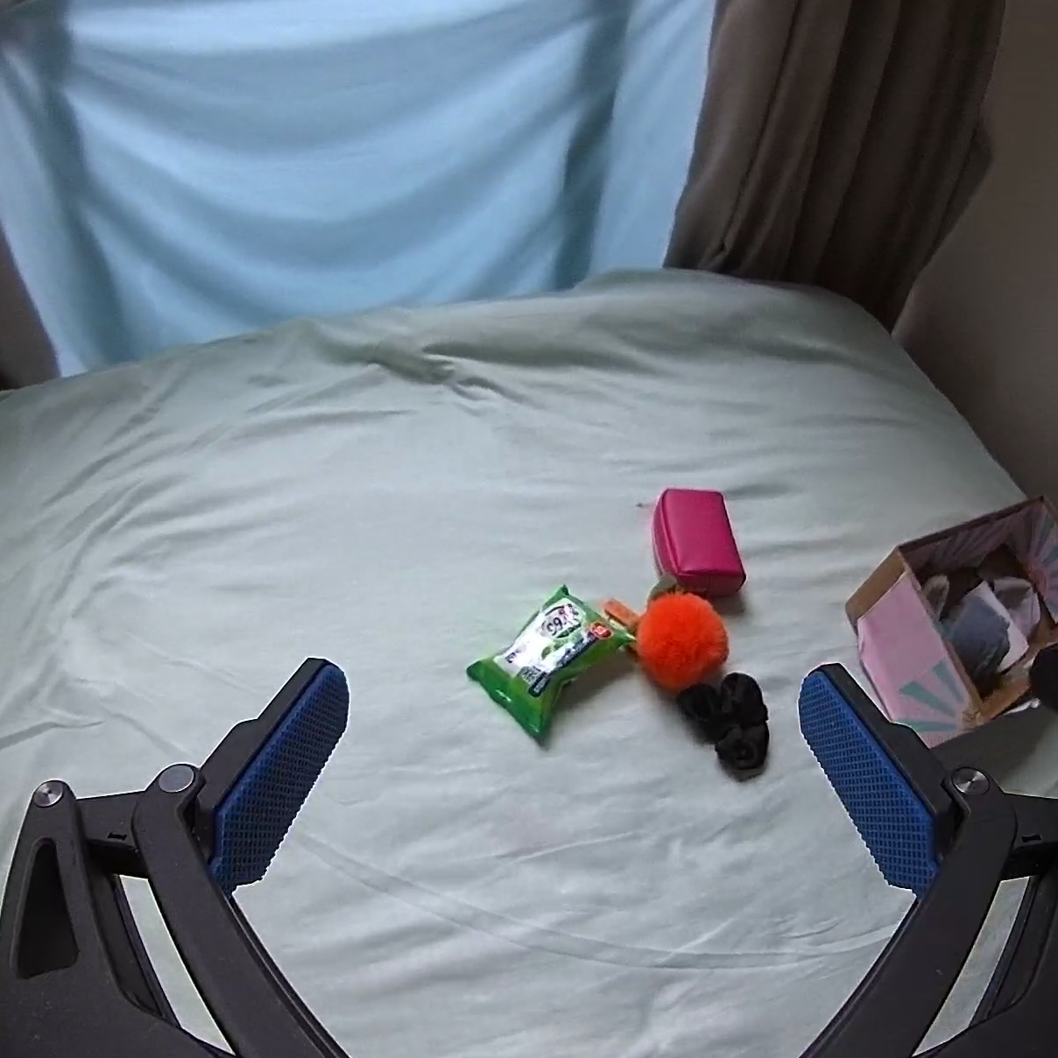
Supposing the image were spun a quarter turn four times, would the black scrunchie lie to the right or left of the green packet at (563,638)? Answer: right
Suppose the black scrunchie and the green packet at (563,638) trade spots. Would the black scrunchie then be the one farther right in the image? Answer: no
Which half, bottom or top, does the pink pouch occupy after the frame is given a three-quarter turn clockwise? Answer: top
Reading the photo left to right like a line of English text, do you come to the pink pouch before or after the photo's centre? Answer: after
